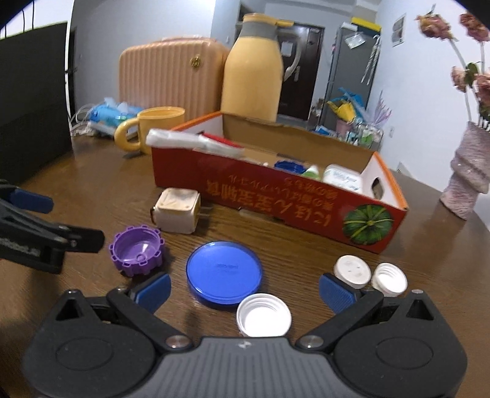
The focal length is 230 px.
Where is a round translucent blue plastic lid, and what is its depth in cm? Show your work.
Location: (223, 271)
Edge pixels: (186, 273), (262, 273)
Size in the image = 262 - 186 = 76 px
Real size ≈ 6.6 cm
Depth = focal length * real size / size in the image = 230 * 6.6 / 76 = 20.0 cm
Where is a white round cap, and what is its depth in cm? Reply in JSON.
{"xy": [262, 315], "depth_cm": 16.6}
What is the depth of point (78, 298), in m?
0.07
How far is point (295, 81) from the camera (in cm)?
385.1
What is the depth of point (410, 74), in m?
1.10
